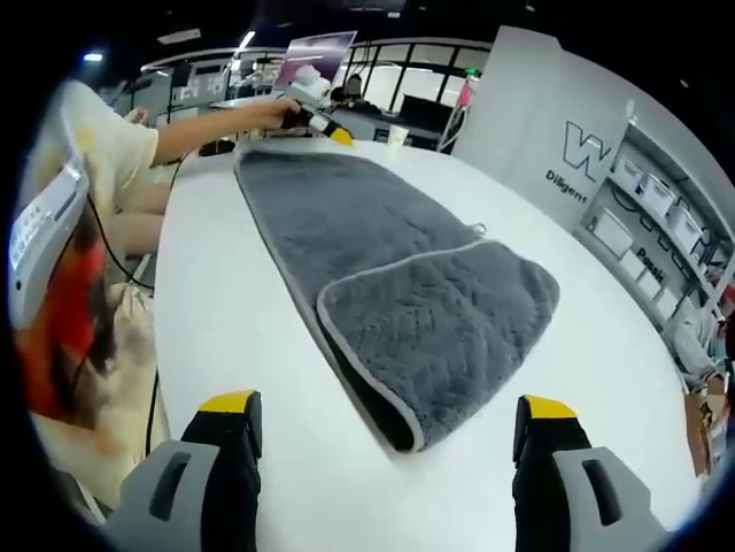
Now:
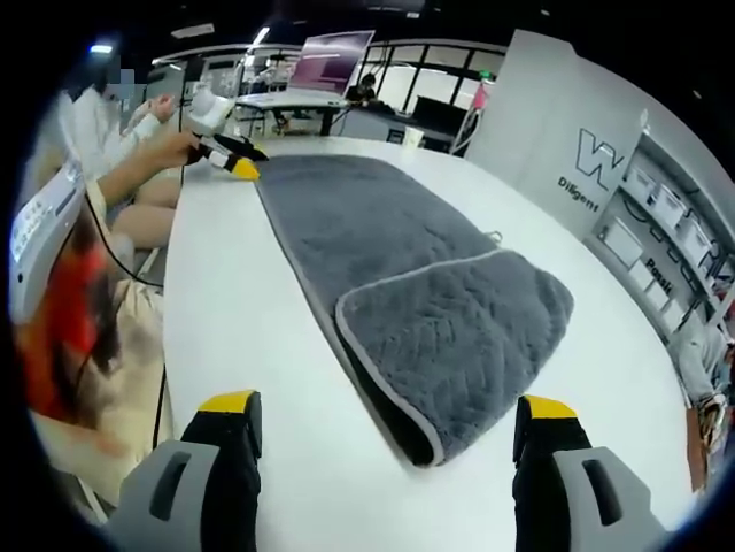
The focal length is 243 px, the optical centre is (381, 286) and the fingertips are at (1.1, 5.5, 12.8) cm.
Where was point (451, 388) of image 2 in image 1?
[432, 374]
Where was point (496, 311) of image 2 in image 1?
[478, 299]
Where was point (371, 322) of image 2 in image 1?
[351, 312]
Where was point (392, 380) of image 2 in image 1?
[371, 365]
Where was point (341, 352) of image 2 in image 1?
[323, 342]
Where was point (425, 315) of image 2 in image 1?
[405, 304]
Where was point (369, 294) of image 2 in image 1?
[348, 286]
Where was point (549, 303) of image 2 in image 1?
[534, 290]
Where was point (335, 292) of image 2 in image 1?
[317, 285]
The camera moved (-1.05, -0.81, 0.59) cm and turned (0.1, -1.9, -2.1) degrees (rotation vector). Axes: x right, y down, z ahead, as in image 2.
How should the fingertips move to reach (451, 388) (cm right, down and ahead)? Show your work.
Match in image 1: (432, 374)
Lens distortion: too large to triangulate
Estimated depth ≈ 15.8 cm
Right of the camera ≈ 5.0 cm
Down from the camera ≈ 7.2 cm
From the fingertips = (right, down, depth) − fingertips = (5.0, 7.2, 15.8) − (1.1, 5.5, 12.8) = (3.9, 1.7, 3.0) cm
Between the fingers? no
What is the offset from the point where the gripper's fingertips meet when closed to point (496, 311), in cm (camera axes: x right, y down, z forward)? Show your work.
Match in image 1: (478, 299)
Lens distortion: small
With the camera's turn undone = (478, 299) rotated by (-0.1, 1.9, 2.1) degrees = (487, 303)
Shift in x = 487 − 496 = -9 px, too small to triangulate
Estimated depth ≈ 23.7 cm
Right of the camera ≈ 12.3 cm
Down from the camera ≈ 2.6 cm
From the fingertips = (right, down, depth) − fingertips = (12.3, 2.6, 23.7) − (1.1, 5.5, 12.8) = (11.2, -2.9, 10.9) cm
Between the fingers? no
